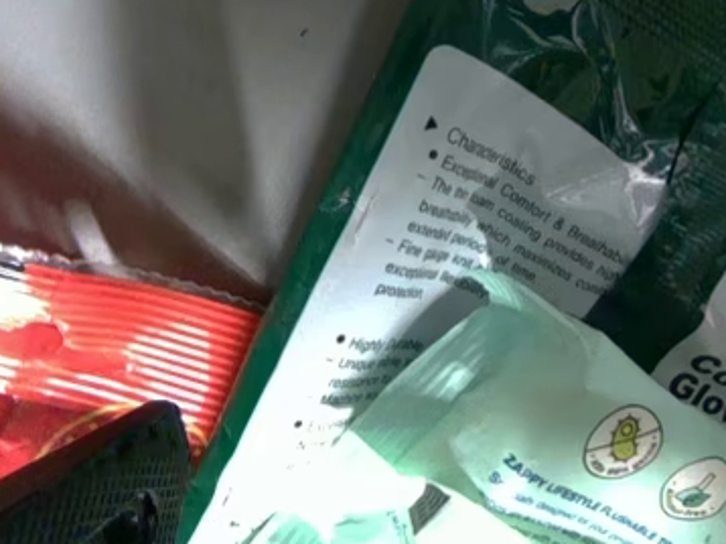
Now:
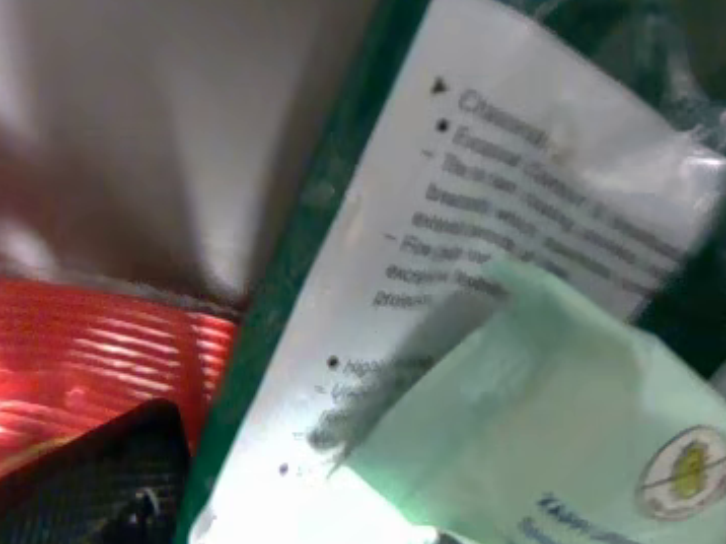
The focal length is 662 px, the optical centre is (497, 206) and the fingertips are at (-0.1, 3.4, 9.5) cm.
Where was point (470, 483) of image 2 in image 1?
[450, 446]
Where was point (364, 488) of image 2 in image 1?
[364, 447]
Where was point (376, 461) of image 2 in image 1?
[374, 427]
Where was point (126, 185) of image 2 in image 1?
[180, 196]
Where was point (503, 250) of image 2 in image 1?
[481, 255]
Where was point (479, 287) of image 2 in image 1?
[461, 285]
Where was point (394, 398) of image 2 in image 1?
[390, 377]
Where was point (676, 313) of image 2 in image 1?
[623, 309]
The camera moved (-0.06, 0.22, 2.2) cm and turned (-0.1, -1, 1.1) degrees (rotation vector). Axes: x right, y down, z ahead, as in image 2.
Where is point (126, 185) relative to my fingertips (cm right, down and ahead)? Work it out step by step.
In image 1: (180, 196)
Lens distortion: small
Corrected for the turn = (180, 196) rotated by (0.1, 1, -1.1) degrees = (194, 201)
Parallax in x = 194 - 126 = 68 px
Pixels from centre = 194 - 497 = -303 px
Depth = (focal length · move right - pixels from centre · move ahead) / parallax = (662 · (-0.06) - (-303) · 2.2) / 68 = (-39.72 - (-666.6)) / 68 = 626.88 / 68 = 9.2 cm
Right of the camera = (x - centre x) · depth / focal length = (126 - 497) · 9.2 / 662 = -5.2 cm
Down from the camera = (y - centre y) · depth / focal length = (185 - 206) · 9.2 / 662 = -0.3 cm
Offset = (right, down, depth) - fingertips = (-5.2, -0.3, 9.2) - (-0.1, 3.4, 9.5) = (-5.1, -3.7, -0.3) cm
Would the fingertips close on that exact spot? no
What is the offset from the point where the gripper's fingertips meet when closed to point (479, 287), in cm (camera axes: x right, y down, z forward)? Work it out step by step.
In image 1: (461, 285)
Lens distortion: small
Corrected for the turn = (461, 285) rotated by (0.1, 1, -1.1) degrees = (474, 284)
Parallax in x = 474 - 479 = -5 px, too small to triangulate
Estimated depth ≈ 8.3 cm
Right of the camera = (x - centre x) · depth / focal length = (479 - 497) · 8.3 / 662 = -0.2 cm
Down from the camera = (y - centre y) · depth / focal length = (287 - 206) · 8.3 / 662 = 1.0 cm
Offset = (right, down, depth) - fingertips = (-0.2, 1.0, 8.3) - (-0.1, 3.4, 9.5) = (-0.1, -2.4, -1.2) cm
Would the fingertips close on that exact spot? no
